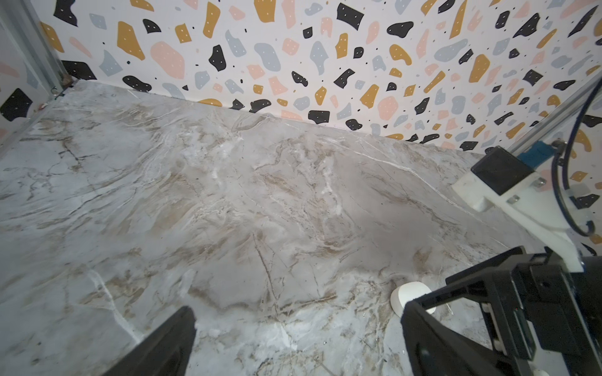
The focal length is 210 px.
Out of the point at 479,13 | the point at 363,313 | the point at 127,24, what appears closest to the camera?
the point at 363,313

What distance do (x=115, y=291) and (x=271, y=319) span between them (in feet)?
0.561

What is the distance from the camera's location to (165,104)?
1.374 feet

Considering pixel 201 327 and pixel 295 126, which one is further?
pixel 295 126

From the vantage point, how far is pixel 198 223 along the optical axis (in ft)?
0.956

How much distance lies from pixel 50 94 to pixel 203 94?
0.850 ft

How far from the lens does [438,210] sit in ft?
1.447

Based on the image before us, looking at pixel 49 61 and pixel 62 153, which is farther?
pixel 49 61

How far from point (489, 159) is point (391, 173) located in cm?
30.8

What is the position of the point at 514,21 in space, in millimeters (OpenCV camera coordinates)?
(436, -333, 420)

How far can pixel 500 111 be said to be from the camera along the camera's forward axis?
1.895 ft

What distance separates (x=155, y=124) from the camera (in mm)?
381

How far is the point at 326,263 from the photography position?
0.306 m

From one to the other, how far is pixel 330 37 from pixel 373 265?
0.406m

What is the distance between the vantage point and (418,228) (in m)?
0.395

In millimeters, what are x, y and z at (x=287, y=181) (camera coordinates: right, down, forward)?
(-18, -29, 380)

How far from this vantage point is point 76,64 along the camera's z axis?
0.401 meters

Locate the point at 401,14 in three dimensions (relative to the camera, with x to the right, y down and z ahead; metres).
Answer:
(0.197, -0.325, 0.395)

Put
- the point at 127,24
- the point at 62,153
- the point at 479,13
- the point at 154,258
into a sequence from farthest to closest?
the point at 479,13 → the point at 127,24 → the point at 62,153 → the point at 154,258

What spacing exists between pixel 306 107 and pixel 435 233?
0.380 metres

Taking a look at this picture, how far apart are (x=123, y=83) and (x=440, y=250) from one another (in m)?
0.694

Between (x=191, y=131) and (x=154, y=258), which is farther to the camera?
(x=191, y=131)

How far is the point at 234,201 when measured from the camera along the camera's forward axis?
327 millimetres
